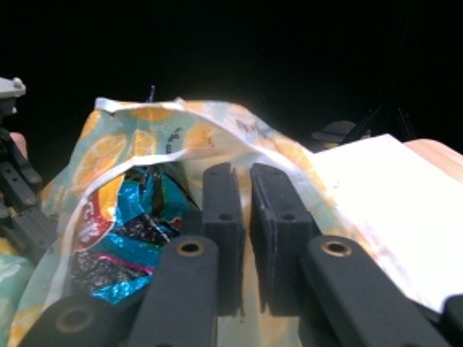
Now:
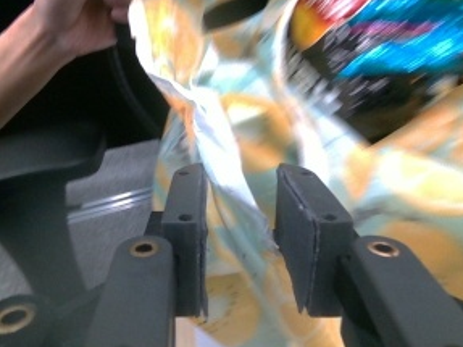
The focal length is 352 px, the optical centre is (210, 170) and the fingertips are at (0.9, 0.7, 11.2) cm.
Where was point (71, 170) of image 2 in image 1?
out of view
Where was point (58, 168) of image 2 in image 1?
out of view
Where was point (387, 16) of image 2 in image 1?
[119, 251]
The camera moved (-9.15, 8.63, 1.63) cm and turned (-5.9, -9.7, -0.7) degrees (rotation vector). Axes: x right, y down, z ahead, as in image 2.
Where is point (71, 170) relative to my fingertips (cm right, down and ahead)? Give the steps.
Match in image 1: out of view, so can't triangulate
Estimated depth ≈ 31.4 cm
Right of the camera = (x - centre x) * depth / focal length = (71 - 210) * 31.4 / 352 = -12.4 cm
Down from the camera = (y - centre y) * depth / focal length = (170 - 170) * 31.4 / 352 = 0.0 cm
Offset = (right, down, depth) - fingertips = (-12.4, 0.0, 31.4) - (0.9, 0.7, 11.2) = (-13.3, -0.7, 20.2) cm
Would the fingertips close on that exact spot? no
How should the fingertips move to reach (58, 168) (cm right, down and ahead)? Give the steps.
Match in image 1: out of view, so can't triangulate
Estimated depth ≈ 31.1 cm
Right of the camera = (x - centre x) * depth / focal length = (58 - 210) * 31.1 / 352 = -13.4 cm
Down from the camera = (y - centre y) * depth / focal length = (168 - 170) * 31.1 / 352 = -0.2 cm
Offset = (right, down, depth) - fingertips = (-13.4, -0.2, 31.1) - (0.9, 0.7, 11.2) = (-14.3, -0.9, 19.9) cm
Would the fingertips close on that exact spot? no
